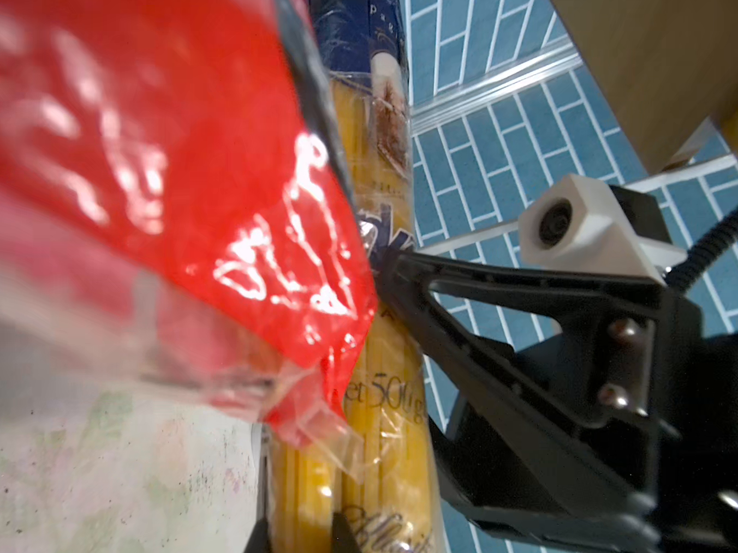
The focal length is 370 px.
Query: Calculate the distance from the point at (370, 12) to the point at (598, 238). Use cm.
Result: 12.0 cm
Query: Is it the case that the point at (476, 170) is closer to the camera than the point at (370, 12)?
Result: no
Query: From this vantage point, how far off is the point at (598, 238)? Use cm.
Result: 16.5 cm
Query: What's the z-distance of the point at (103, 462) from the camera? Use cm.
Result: 19.0 cm
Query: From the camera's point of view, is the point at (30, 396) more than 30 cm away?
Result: no
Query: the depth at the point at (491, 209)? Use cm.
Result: 65.2 cm
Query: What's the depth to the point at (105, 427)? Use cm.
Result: 19.8 cm
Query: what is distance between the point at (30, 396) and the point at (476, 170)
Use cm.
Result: 65.1 cm
